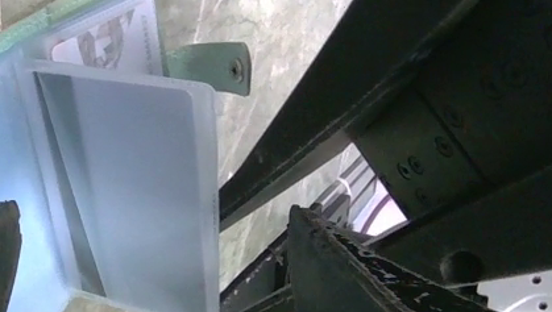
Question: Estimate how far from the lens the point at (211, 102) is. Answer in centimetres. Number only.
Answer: 14.8

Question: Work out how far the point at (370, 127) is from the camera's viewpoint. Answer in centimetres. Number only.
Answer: 18.8

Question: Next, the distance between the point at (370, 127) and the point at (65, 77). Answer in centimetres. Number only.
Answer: 9.6

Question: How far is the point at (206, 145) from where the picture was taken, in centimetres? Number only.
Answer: 15.2

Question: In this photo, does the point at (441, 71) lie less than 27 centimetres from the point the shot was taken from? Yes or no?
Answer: yes

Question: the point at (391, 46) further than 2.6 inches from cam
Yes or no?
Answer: yes

